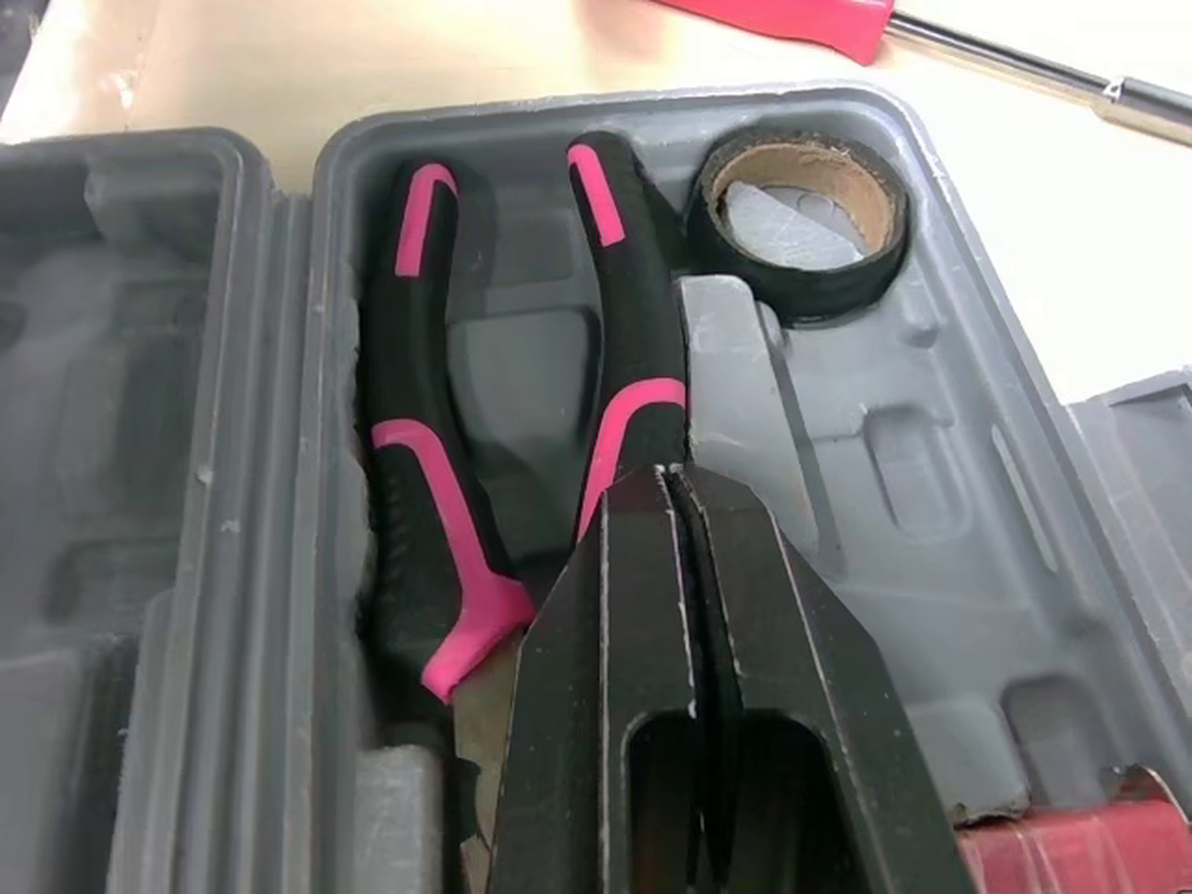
The breadth of the black tape roll is about 0.039 m.
When the pliers located at (449, 609) and the black tape roll are compared by camera distance, the farther is the black tape roll.
